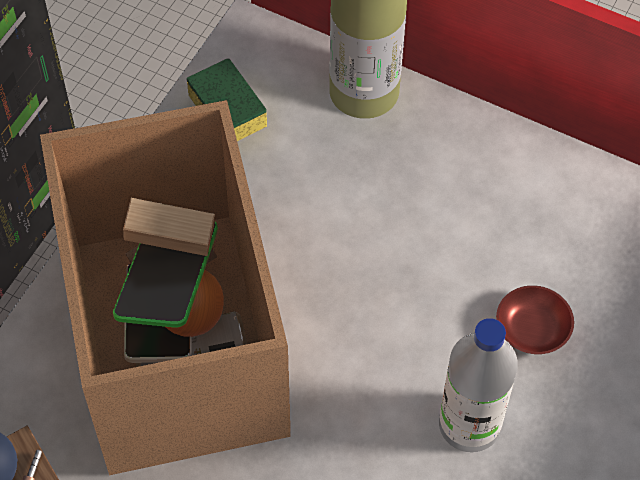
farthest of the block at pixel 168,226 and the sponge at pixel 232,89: sponge
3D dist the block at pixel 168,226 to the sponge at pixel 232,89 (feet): 1
